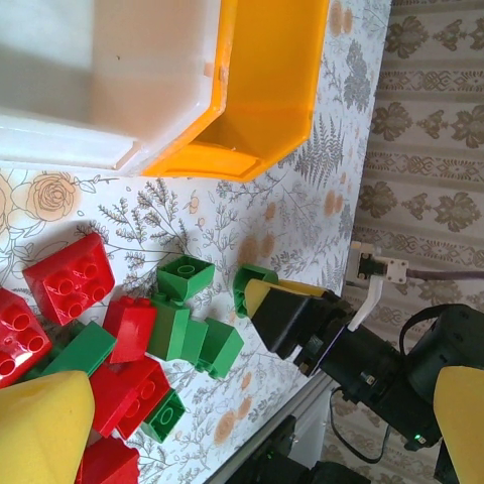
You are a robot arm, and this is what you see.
To put the white container at (46,85) dead centre, is aiming the camera a bit more to the right the correct fix? No.
Moving sideways, through which edge could the white container at (46,85) leave the frame after the shorter trip: left or right? Left.
